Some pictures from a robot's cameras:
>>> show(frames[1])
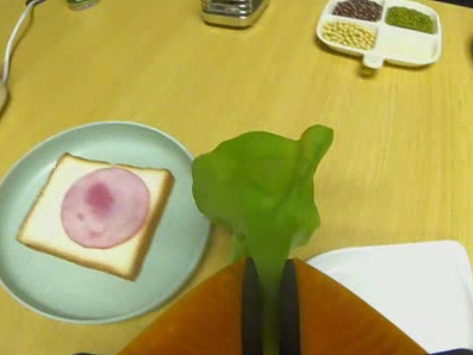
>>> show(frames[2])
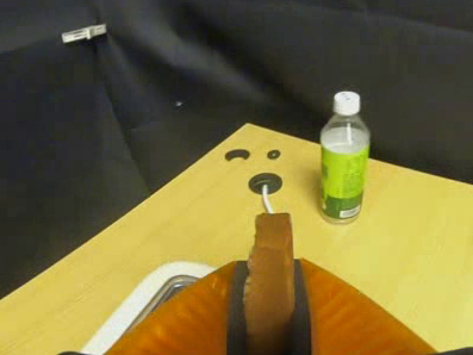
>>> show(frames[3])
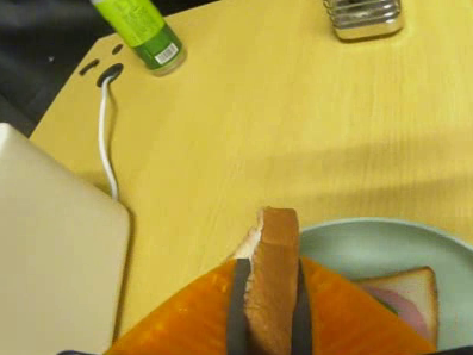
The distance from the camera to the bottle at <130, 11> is 0.428 m.
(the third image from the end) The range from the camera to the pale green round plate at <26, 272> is 0.283 m.
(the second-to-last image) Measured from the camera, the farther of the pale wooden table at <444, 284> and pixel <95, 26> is pixel <95, 26>.
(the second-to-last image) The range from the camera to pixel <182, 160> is 1.002 m.
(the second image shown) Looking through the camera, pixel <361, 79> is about 0.621 m away.
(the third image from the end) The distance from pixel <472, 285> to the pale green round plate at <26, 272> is 0.343 m.
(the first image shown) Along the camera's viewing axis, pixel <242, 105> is 0.395 m out.
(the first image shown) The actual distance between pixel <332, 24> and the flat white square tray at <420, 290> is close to 0.369 m.
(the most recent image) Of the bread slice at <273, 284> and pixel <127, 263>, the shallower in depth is the bread slice at <273, 284>.
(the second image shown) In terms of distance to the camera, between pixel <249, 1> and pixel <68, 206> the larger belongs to pixel <68, 206>.
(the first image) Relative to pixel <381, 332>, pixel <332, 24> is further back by 0.344 m.
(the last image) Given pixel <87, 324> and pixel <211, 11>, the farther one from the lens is pixel <211, 11>.
